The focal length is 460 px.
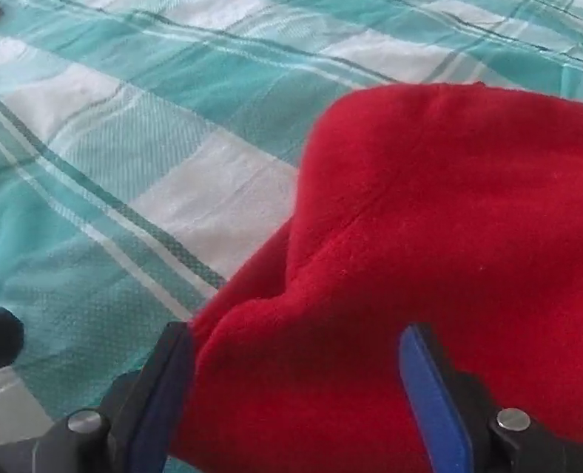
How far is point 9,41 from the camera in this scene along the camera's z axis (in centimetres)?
38.3

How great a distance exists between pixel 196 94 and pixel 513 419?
10.30 inches

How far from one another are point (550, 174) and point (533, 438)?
14.4 centimetres

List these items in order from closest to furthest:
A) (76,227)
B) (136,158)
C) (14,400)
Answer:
(14,400)
(76,227)
(136,158)

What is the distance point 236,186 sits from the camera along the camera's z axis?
0.763 feet

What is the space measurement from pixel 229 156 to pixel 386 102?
0.09 m

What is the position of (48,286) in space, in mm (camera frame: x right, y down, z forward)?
(-111, 24, 185)

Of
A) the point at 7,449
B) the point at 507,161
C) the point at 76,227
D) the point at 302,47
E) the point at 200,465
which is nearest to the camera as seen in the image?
the point at 7,449

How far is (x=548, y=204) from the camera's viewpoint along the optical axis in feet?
0.53

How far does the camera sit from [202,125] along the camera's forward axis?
26.0 centimetres

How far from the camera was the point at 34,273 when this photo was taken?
18.9cm

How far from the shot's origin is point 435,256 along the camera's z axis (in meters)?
0.15

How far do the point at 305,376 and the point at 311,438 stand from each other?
0.064 ft

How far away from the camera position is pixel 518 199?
0.17 meters

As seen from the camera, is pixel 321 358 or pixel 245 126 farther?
pixel 245 126

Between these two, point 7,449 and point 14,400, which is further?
point 14,400

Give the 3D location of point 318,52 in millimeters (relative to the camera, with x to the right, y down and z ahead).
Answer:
(19, -130, 303)

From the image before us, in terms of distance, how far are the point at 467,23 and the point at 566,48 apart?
10.1cm

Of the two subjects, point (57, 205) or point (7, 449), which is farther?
point (57, 205)

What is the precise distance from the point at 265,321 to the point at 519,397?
0.08 m

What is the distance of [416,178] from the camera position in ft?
0.57

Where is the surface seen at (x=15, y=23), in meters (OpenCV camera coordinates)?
(-0.332, -0.251, 0.426)

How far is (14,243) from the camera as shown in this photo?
0.20 metres
